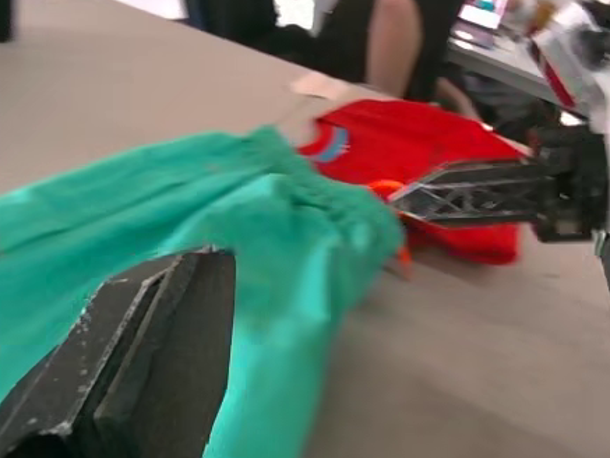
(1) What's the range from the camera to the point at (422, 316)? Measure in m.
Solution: roughly 0.312 m
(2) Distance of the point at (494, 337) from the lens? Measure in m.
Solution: roughly 0.312 m
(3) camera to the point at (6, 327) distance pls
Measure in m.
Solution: roughly 0.240 m
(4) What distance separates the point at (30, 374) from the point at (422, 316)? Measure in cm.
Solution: roughly 26.8 cm
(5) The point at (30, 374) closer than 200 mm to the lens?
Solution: yep
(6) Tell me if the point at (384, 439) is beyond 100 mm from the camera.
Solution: yep
